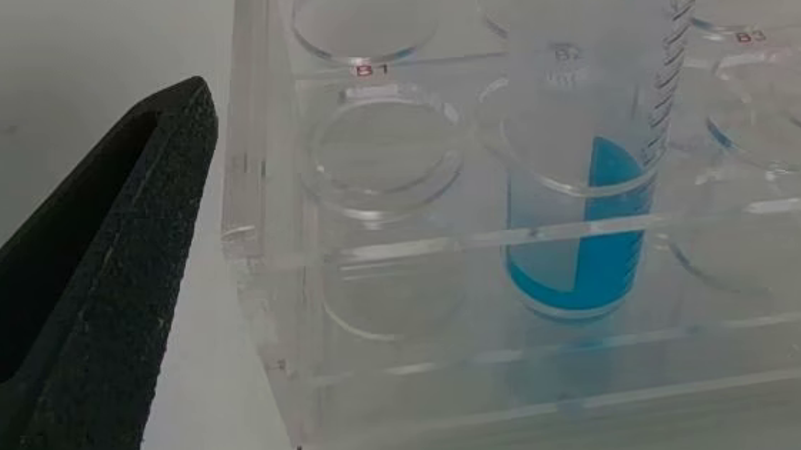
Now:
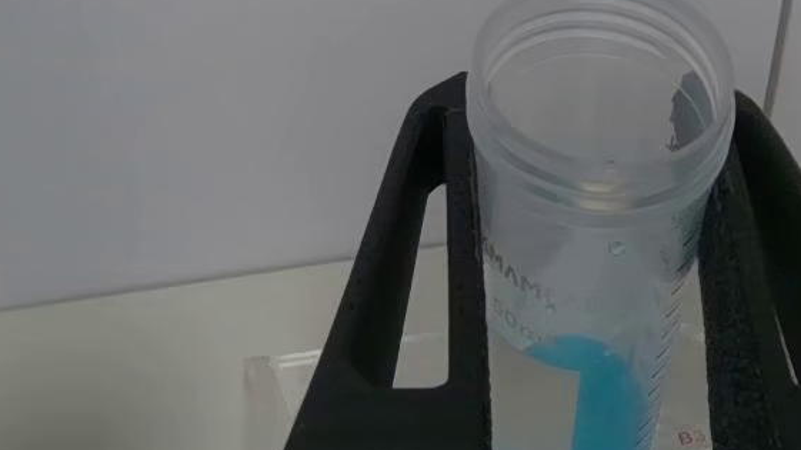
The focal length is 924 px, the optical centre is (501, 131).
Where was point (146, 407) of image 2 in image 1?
[125, 71]
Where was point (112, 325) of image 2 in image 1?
out of view
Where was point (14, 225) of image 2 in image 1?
out of view
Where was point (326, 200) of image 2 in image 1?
out of view
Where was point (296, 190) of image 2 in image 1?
out of view
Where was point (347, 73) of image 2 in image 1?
out of view
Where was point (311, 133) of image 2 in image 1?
out of view
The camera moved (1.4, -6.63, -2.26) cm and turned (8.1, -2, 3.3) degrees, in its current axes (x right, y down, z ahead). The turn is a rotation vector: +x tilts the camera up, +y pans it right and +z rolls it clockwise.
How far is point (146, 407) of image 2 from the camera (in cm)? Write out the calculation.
Same point in image 1: (125, 71)
Lens distortion: small
Without the rotation = (125, 71) rotated by (-8.1, 2, -3.3) degrees = (162, 222)
Disparity in y = 222 - 407 = -185 px
Pixels from centre = 222 - 131 = 91 px
Depth = (focal length * move down - pixels from centre * move ahead) / disparity = (924 * (-6.63) - 91 * (-2.26)) / (-185) = (-6126.12 - (-205.66)) / (-185) = -5920.46 / (-185) = 32.0 cm
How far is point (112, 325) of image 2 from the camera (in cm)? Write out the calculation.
Same point in image 1: out of view, so can't triangulate
Depth: about 33.7 cm
